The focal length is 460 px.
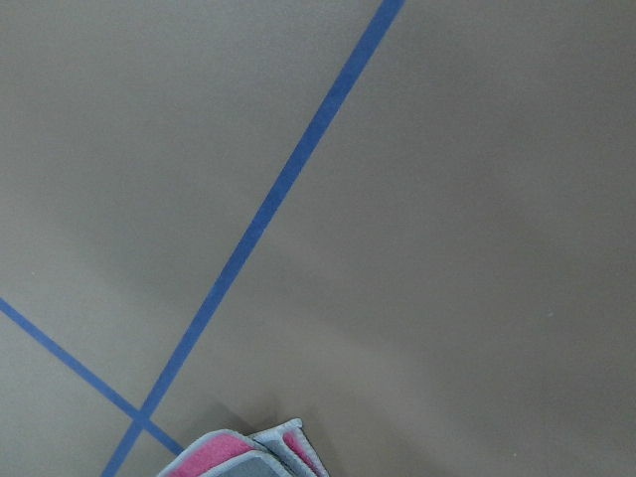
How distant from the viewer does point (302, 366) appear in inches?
11.71

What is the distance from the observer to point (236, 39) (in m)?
0.267

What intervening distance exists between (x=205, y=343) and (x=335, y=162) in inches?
6.07

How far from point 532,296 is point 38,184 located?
0.335 metres

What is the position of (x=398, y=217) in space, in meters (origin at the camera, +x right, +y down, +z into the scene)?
(0.046, -0.011, 0.261)

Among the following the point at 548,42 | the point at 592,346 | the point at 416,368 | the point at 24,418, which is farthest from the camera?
the point at 24,418

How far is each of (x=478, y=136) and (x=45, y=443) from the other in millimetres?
410

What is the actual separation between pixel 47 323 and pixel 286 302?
0.201 meters

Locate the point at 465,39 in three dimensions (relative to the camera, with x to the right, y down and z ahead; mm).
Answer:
(75, -101, 234)

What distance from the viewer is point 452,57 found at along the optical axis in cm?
23.7

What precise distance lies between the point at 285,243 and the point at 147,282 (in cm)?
10.8

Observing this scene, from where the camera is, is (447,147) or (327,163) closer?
(447,147)

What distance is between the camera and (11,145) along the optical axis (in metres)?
0.329

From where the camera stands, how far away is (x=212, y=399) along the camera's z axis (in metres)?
0.323

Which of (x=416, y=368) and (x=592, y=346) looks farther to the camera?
(x=416, y=368)

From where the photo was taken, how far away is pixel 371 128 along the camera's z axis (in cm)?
25.6

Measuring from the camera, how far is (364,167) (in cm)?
26.1

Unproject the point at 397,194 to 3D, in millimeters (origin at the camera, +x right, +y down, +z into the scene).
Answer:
(44, -24, 259)

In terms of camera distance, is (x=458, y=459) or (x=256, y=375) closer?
(x=458, y=459)

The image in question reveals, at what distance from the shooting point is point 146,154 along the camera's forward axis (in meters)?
0.299

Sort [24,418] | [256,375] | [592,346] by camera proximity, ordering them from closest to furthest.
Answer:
[592,346] → [256,375] → [24,418]

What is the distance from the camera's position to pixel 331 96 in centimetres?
25.9

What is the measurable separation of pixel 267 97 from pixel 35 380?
29.8 centimetres
